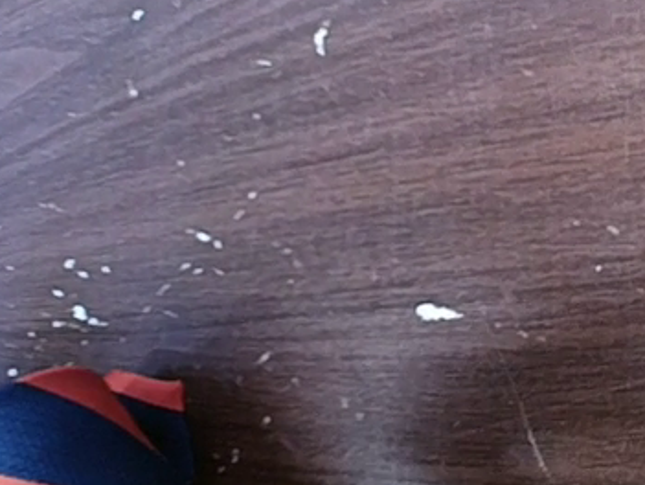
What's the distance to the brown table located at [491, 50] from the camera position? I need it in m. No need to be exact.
Close to 0.12m.
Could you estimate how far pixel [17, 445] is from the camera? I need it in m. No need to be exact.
The camera is 0.10m from pixel [17, 445].
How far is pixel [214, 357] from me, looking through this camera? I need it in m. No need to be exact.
Around 0.15m.
